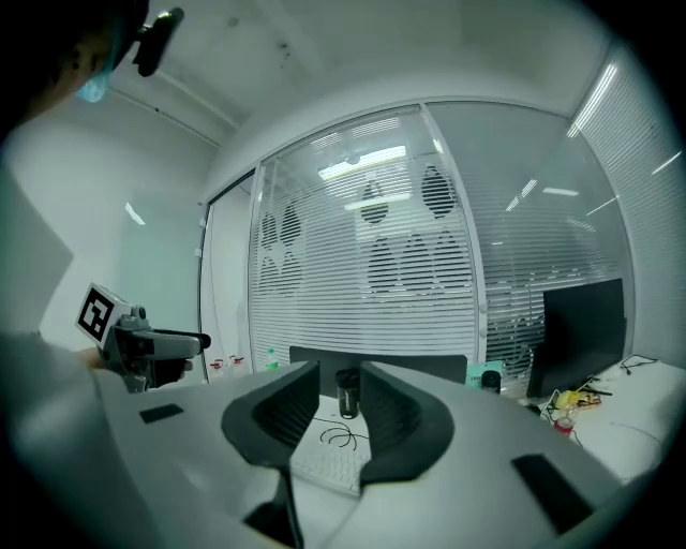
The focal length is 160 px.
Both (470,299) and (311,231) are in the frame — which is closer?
(470,299)

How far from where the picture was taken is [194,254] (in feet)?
4.248

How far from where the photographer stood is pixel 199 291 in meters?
1.322

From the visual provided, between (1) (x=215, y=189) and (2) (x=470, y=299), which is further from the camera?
(1) (x=215, y=189)

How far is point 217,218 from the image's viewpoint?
160.4 centimetres

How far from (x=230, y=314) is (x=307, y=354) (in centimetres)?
167.1

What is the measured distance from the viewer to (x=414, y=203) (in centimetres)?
67.6

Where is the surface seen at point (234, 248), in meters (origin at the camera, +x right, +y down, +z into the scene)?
(-1.411, -0.428, 1.854)

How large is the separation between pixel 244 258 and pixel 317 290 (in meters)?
0.580

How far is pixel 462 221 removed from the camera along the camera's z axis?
0.568 metres

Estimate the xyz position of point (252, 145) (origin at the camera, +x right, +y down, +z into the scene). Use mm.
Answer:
(-860, -1298, 1153)

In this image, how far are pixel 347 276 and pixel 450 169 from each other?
2.289ft

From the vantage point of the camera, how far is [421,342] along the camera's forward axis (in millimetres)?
603

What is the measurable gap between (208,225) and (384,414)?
212.8 centimetres

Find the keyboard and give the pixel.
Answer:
(326, 468)

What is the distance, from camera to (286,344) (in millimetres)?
847

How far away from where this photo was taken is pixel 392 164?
2.356 ft
